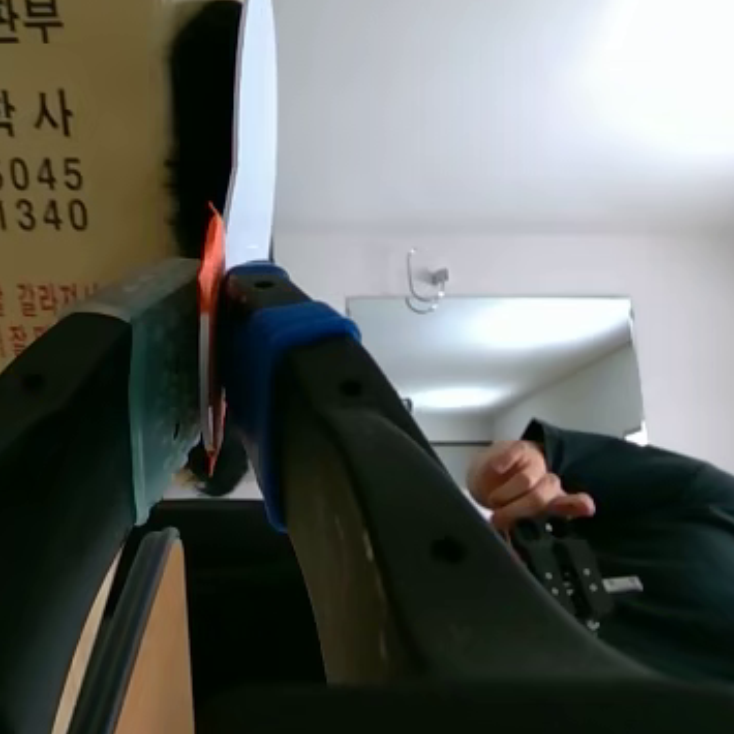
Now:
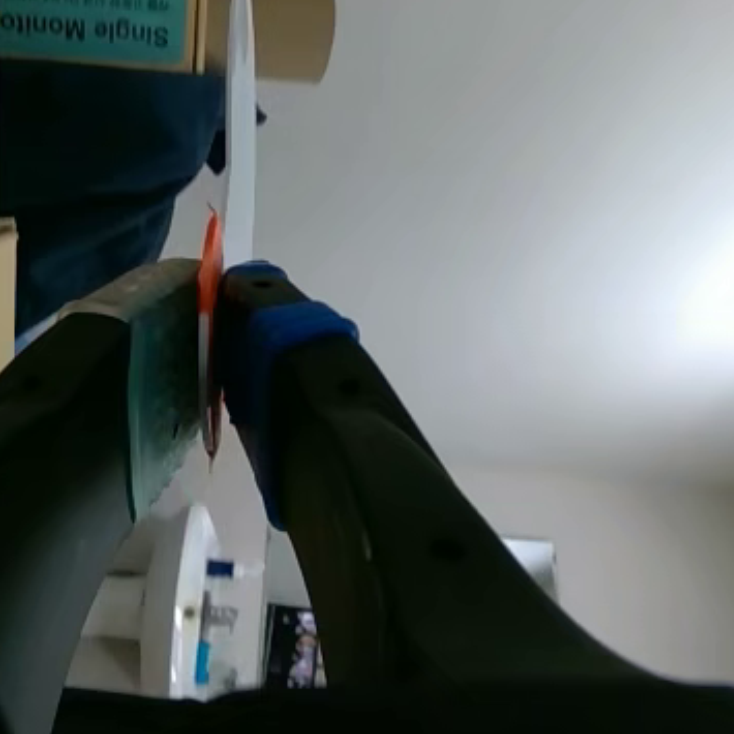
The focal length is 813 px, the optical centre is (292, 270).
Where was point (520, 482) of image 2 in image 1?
[593, 243]
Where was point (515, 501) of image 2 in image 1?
[589, 261]
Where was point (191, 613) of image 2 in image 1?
hidden
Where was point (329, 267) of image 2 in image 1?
[397, 20]
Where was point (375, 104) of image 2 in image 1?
out of view
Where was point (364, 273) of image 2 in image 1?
[435, 24]
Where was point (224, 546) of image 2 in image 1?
hidden
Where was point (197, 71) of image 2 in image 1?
out of view
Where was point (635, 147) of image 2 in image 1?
out of view
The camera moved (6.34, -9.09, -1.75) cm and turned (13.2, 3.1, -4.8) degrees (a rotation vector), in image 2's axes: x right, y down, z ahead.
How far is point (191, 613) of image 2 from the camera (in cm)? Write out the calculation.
In image 1: hidden, so can't triangulate
Depth by eye ≈ 210.9 cm
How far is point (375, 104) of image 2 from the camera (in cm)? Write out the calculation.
In image 1: out of view, so can't triangulate
Depth by eye ≈ 125.4 cm
